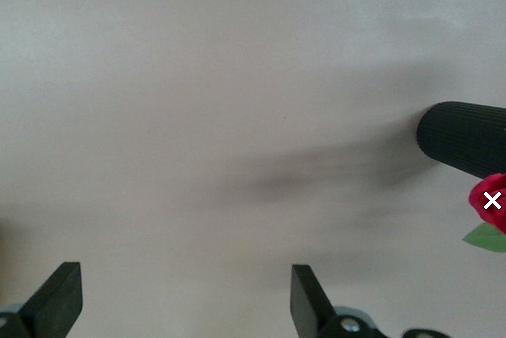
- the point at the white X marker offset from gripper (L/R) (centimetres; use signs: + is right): 22.9
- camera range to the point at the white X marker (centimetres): 27.4
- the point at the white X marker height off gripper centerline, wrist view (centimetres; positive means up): 0.1
